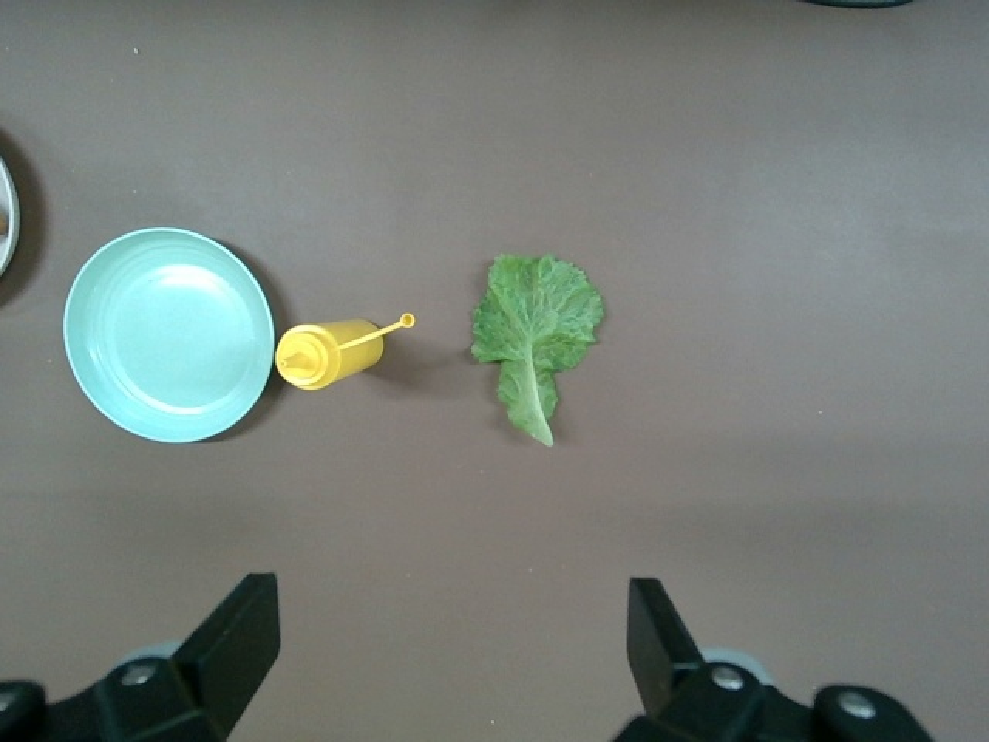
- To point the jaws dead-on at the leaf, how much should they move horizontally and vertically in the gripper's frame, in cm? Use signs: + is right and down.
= (5, -7)
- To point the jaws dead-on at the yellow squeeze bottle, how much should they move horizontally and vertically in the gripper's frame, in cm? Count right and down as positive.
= (-11, -4)
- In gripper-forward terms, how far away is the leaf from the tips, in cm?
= 39
